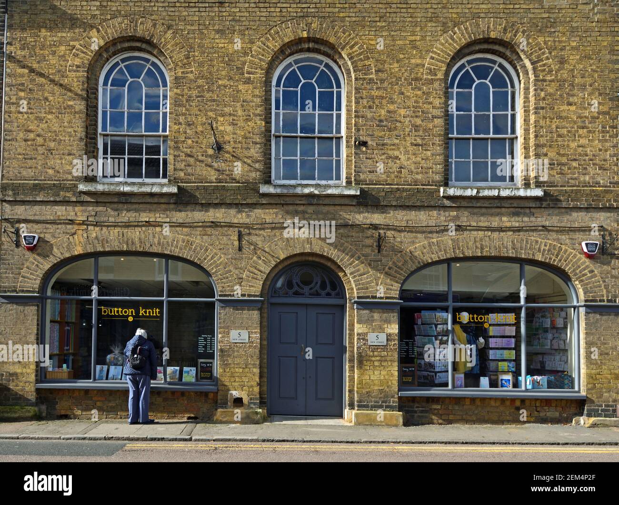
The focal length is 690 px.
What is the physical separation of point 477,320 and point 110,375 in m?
7.04

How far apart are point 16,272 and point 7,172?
190 cm

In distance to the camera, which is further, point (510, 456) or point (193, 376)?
point (193, 376)

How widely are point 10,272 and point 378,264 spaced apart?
685cm

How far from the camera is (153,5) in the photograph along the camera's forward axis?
13219 millimetres

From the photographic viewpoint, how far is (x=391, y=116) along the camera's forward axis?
43.1ft

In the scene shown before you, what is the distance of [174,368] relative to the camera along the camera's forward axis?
42.7 feet

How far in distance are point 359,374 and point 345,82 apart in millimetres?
5583

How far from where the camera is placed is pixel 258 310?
1280 centimetres

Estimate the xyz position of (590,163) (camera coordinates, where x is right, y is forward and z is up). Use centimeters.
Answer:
(533, 1309, 169)

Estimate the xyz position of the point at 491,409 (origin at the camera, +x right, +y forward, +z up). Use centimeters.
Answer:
(340, 1292, -294)

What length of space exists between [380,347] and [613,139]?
593 cm

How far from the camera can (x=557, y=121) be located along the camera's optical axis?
43.0 ft

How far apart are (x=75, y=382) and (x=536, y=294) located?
8858 millimetres

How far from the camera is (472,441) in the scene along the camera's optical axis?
1138cm

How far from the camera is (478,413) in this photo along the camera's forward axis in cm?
1292

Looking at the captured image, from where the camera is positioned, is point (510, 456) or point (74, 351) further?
point (74, 351)

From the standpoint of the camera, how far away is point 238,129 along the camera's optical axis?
13078 mm

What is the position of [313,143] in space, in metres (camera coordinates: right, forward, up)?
(0.07, 13.39, 2.10)

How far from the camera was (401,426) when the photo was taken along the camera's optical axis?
12578mm

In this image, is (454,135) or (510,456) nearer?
(510,456)
